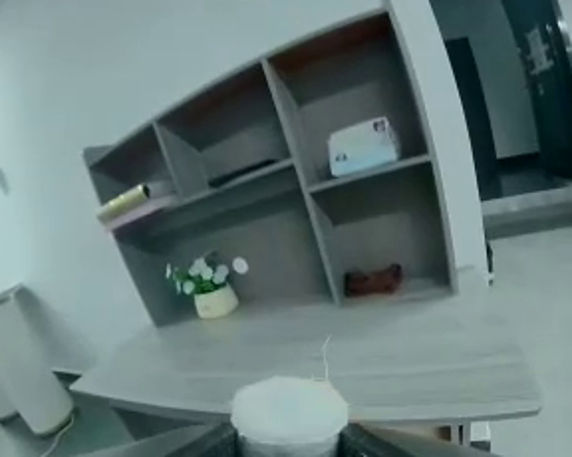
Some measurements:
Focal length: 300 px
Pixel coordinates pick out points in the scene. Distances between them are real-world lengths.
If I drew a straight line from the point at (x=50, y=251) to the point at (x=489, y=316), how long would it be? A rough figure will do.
Around 157 cm

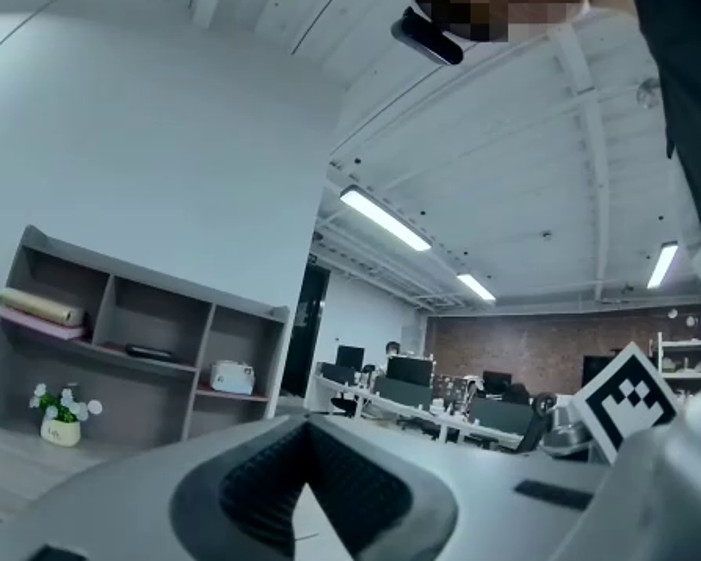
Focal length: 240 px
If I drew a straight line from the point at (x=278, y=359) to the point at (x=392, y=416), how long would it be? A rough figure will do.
Around 273 cm

